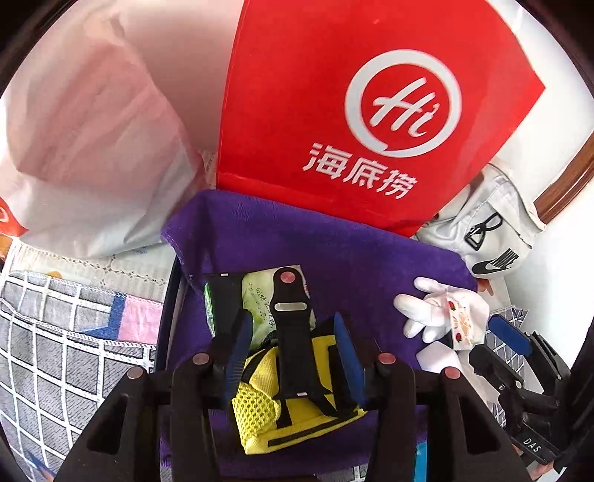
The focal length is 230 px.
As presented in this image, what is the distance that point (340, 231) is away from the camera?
0.210m

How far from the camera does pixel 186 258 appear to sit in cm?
14.9

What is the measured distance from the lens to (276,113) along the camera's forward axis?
0.408 feet

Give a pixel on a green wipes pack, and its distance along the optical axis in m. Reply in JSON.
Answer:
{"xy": [259, 296], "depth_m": 0.153}

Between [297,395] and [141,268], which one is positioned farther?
[141,268]

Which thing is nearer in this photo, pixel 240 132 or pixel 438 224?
pixel 240 132

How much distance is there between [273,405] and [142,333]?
0.112 metres

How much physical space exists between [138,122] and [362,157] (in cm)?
15.4

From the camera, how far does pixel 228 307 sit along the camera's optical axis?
142 mm

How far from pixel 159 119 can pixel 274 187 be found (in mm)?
107

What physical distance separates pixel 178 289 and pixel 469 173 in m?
0.265

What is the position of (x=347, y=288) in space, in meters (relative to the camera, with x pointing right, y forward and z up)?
(0.052, 0.212, -0.029)

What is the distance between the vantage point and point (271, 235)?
7.90 inches

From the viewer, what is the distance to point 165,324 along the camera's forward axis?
0.128 meters

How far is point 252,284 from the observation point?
15.5 centimetres

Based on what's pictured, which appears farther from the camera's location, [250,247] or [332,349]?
[250,247]

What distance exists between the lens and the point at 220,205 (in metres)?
0.177

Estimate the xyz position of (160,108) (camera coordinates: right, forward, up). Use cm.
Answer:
(-8.7, 10.6, 9.8)

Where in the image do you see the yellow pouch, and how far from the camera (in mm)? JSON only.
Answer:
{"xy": [293, 415], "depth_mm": 122}
